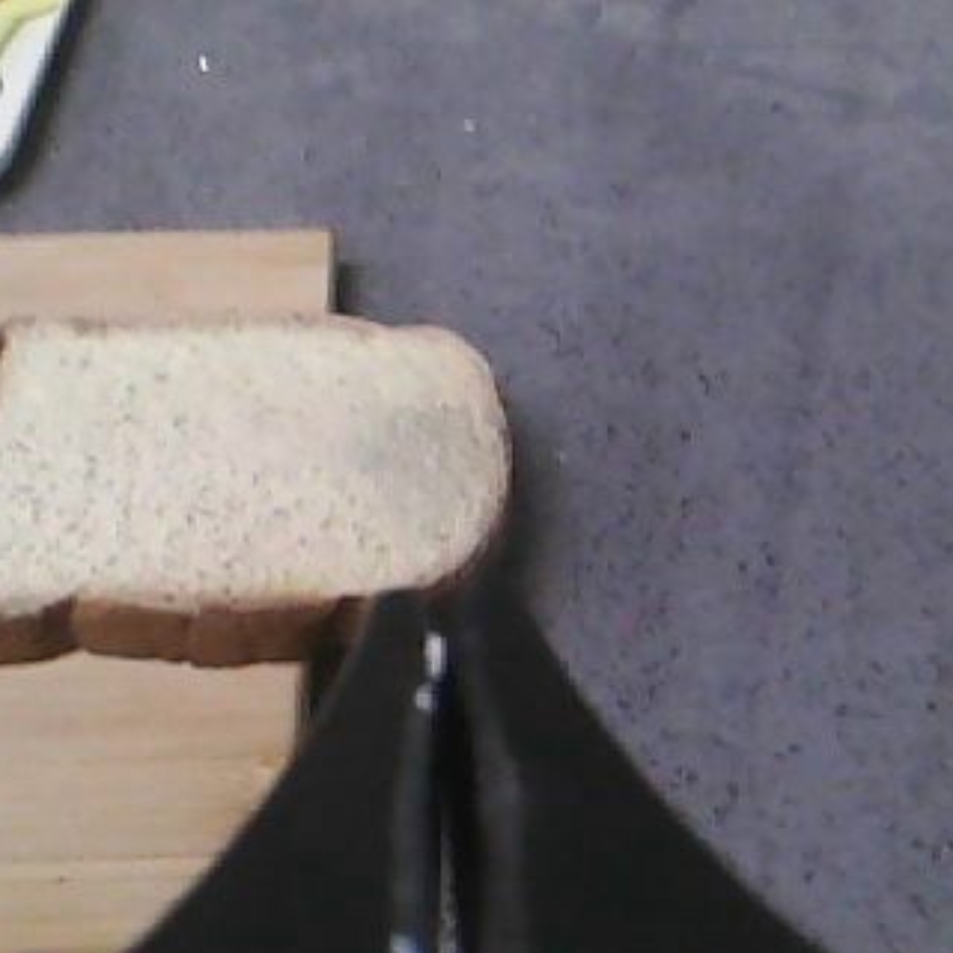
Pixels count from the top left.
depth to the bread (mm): 350
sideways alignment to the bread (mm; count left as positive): 60
